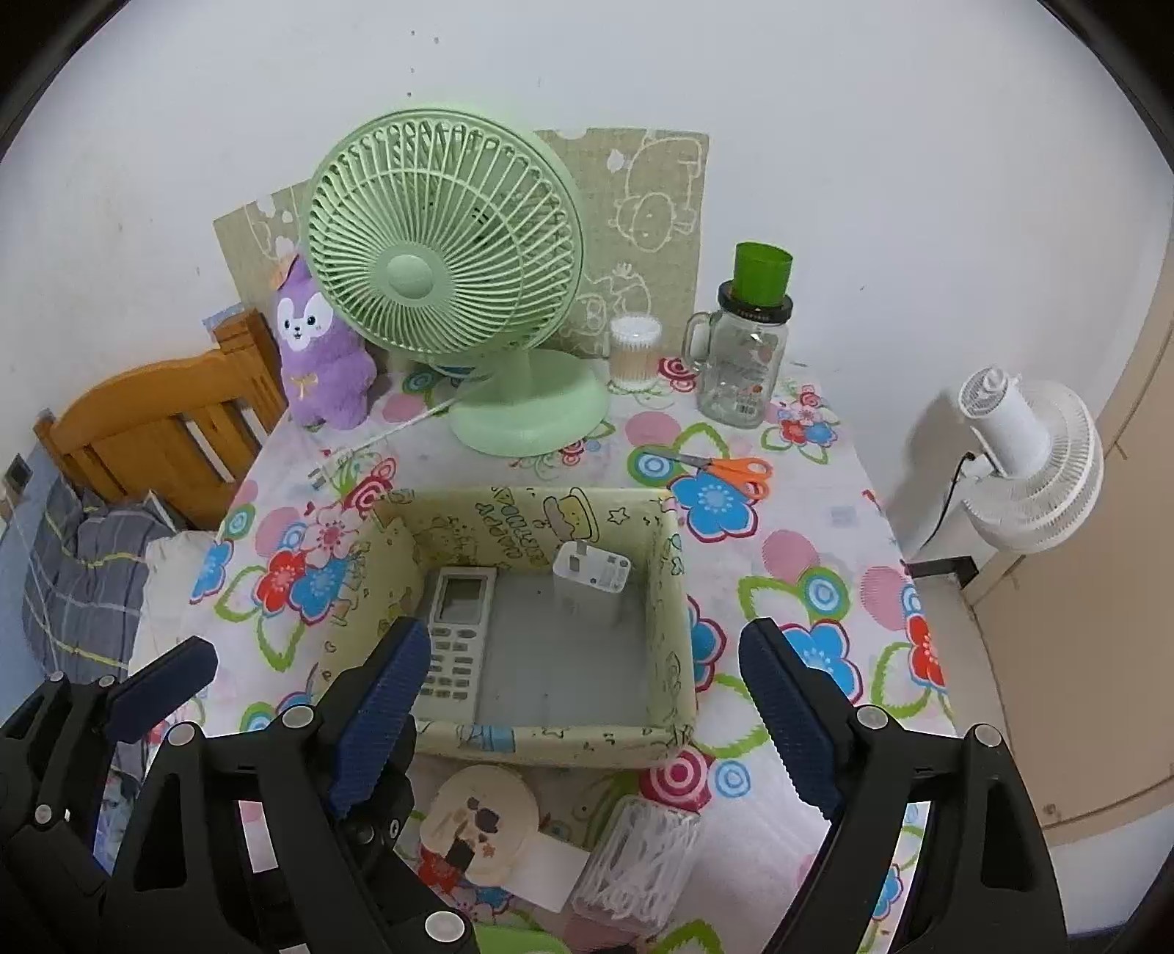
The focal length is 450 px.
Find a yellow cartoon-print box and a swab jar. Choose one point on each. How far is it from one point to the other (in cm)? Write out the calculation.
Yellow cartoon-print box: pixel (665, 588), depth ≈ 24.5 cm
Swab jar: pixel (635, 353), depth ≈ 46.0 cm
Offset in the image plane ≈ 20.6 cm
Depth offset = 46.0 − 24.5 = 21.5 cm
Straight-line distance = √(offset in the image plane² + depth offset²) = √(20.6² + 21.5²) = 29.8 cm
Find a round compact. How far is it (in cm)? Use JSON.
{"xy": [481, 823], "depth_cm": 21.7}
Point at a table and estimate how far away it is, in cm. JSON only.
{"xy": [822, 566], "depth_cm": 34.6}
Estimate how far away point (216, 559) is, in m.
0.37
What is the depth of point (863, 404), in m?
0.60
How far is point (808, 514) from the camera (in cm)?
38.1
